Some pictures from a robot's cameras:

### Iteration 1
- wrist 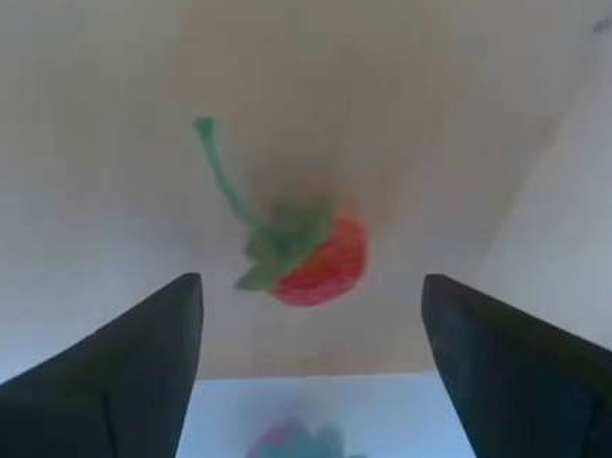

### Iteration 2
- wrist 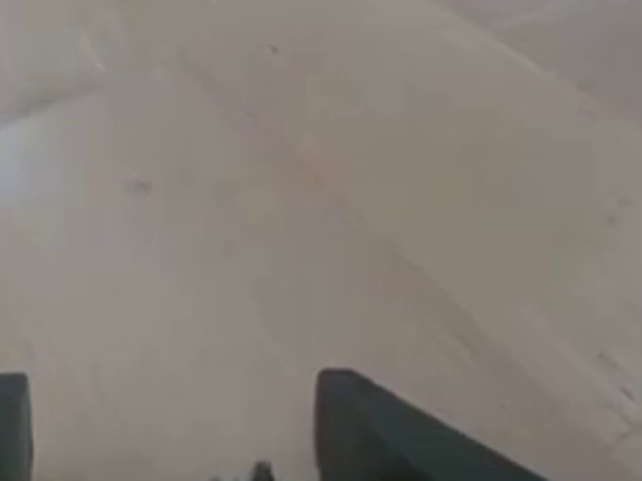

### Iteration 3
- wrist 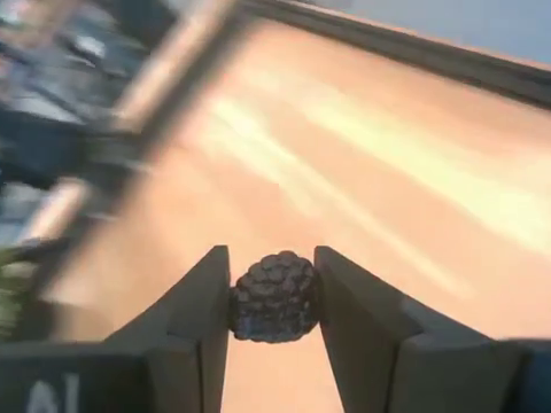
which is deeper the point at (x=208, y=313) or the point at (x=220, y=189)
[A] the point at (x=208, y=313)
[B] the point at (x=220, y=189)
[B]
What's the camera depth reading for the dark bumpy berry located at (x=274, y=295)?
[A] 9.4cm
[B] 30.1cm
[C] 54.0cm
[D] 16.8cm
[A]
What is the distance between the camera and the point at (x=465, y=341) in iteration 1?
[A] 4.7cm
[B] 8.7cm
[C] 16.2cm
[B]
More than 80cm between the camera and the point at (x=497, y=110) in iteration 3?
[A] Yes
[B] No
[B]
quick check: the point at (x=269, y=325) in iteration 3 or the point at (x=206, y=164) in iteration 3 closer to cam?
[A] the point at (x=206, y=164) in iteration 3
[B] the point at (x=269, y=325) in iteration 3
[B]
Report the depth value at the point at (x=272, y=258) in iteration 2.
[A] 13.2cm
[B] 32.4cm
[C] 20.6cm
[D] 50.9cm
[A]
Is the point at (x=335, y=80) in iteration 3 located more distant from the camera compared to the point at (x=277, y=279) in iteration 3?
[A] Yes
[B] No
[A]
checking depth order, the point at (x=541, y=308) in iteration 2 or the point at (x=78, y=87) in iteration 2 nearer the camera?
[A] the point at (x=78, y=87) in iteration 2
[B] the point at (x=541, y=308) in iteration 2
[B]
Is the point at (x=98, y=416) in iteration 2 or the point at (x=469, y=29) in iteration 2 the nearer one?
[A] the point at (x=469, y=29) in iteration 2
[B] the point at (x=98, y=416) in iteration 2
[B]
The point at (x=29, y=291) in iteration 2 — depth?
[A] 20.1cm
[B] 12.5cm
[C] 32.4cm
[B]
